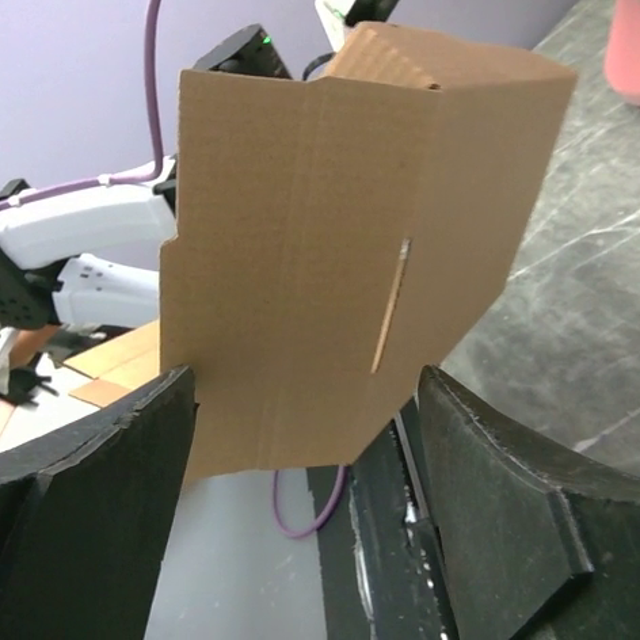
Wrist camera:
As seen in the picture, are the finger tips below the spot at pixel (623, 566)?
no
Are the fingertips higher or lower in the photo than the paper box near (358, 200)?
lower
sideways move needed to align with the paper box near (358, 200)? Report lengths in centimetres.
1.4 right
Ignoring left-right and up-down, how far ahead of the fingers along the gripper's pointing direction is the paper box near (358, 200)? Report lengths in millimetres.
35
